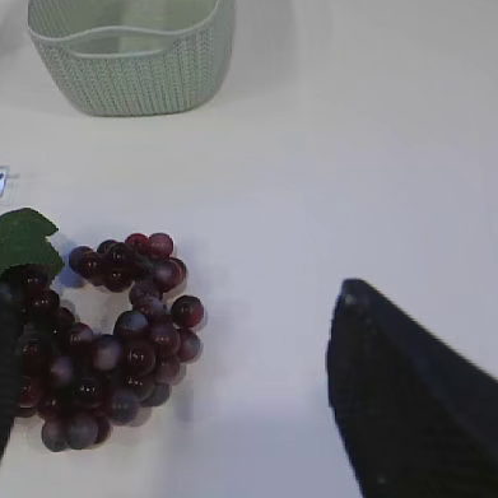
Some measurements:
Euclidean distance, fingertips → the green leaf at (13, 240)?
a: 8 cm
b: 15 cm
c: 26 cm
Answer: c
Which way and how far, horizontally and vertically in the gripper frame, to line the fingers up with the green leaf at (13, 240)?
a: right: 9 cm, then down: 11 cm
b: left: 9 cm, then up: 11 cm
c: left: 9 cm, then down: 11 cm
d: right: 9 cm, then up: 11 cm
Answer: c
